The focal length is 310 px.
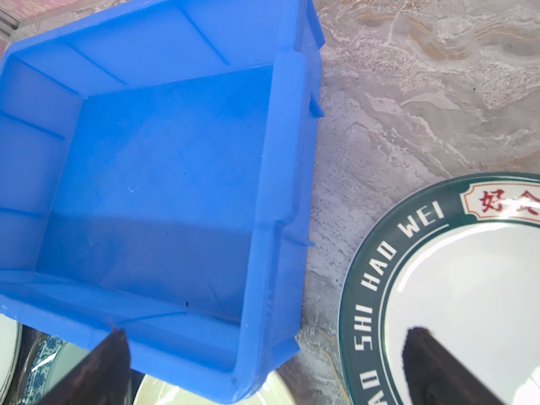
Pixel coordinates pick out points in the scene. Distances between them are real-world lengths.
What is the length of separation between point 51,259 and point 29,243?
0.112 feet

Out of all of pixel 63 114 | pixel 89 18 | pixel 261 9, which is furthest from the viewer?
pixel 63 114

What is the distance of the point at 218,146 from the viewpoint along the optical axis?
289mm

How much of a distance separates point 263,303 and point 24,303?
183mm

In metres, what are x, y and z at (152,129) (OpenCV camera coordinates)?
(-0.128, -0.076, 0.333)

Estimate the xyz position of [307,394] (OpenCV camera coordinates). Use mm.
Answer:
(25, 121, 228)

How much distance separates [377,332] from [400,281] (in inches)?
1.30

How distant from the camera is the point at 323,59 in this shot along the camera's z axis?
10.66 inches

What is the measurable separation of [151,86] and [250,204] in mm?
197

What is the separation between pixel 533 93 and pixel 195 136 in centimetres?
26.6

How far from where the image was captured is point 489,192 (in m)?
0.190

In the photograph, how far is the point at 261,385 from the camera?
15.1 cm

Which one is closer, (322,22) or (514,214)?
(514,214)

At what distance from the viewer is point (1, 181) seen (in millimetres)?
337

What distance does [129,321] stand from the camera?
0.214 meters

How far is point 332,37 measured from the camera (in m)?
0.272

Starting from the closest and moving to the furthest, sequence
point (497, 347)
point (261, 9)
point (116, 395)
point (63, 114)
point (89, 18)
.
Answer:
point (116, 395)
point (497, 347)
point (261, 9)
point (89, 18)
point (63, 114)

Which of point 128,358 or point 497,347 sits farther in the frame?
point 497,347

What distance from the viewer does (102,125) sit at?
1.232 feet

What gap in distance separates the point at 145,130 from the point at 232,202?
0.146 metres

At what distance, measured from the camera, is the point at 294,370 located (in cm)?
23.4

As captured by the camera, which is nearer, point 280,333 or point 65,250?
point 280,333

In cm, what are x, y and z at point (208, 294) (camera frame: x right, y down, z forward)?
(-5.0, 6.9, 26.4)
